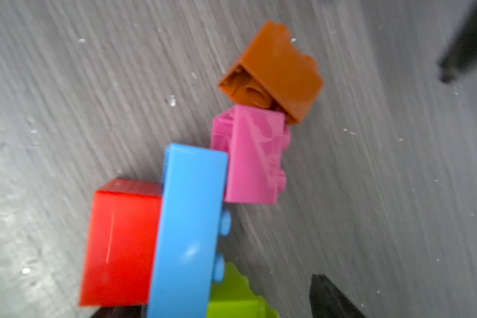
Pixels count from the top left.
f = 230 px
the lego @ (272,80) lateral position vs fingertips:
1.2 centimetres right.
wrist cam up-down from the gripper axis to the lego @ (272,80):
7.4 centimetres up.
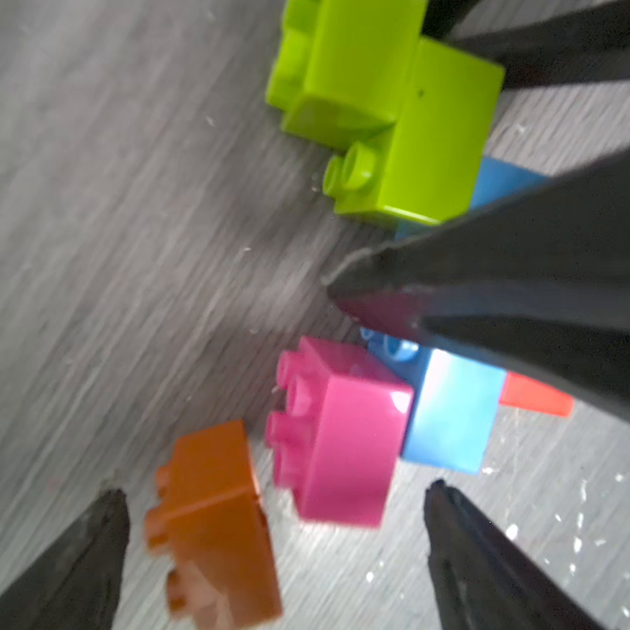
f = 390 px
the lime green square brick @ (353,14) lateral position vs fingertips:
1.6 centimetres right.
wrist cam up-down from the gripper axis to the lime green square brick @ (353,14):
9.8 centimetres up.
